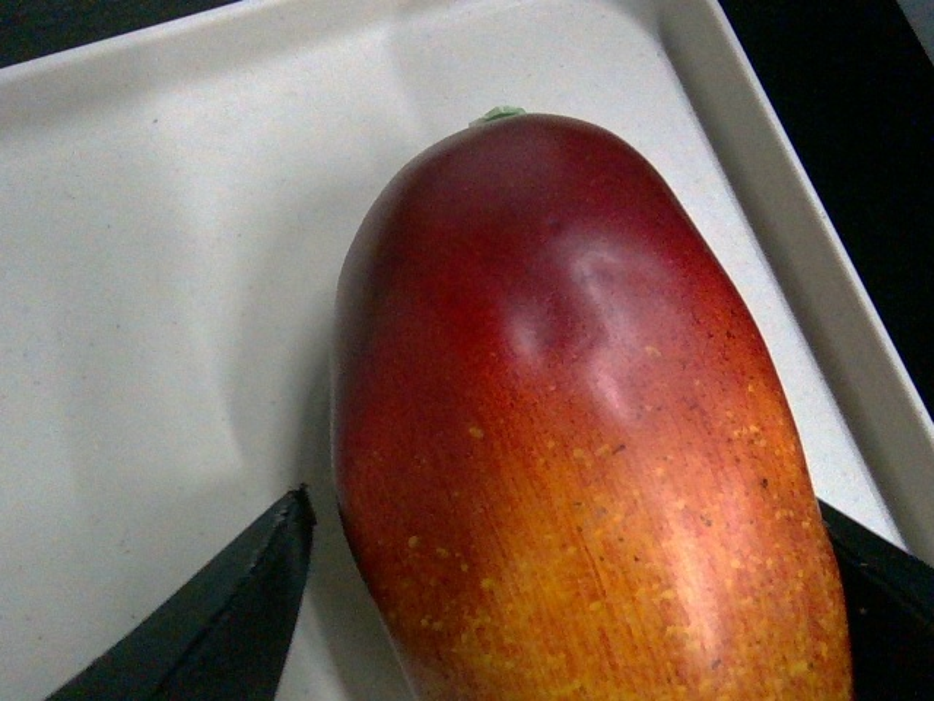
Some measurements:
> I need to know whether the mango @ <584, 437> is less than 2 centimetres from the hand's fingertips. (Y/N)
N
